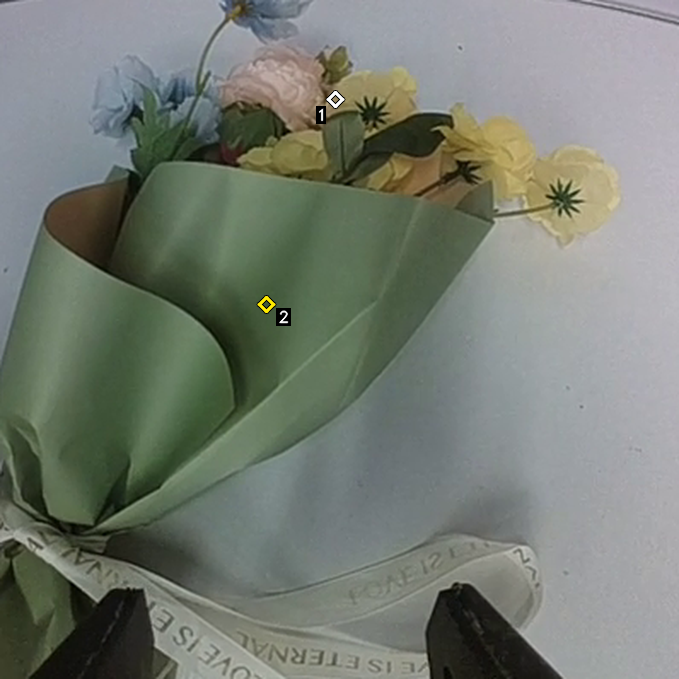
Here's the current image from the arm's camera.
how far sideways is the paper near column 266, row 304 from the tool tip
left: 0.011 meters
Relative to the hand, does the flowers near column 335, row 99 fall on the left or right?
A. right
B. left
A
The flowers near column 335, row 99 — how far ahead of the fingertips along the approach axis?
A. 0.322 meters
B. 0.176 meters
A
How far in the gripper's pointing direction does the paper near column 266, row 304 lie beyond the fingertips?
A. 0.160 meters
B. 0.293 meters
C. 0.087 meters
A
